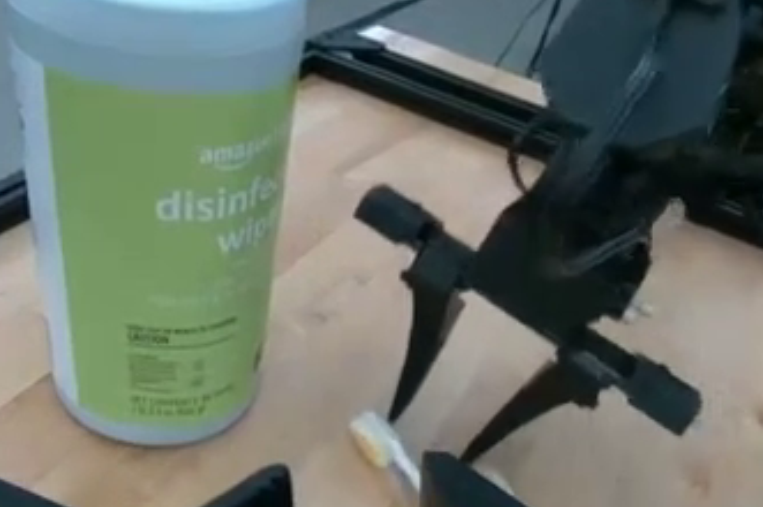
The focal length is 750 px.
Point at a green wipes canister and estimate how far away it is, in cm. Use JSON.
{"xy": [157, 5], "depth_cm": 22.9}
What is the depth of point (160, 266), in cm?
29.6
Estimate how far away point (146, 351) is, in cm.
32.6
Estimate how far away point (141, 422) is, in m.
0.36
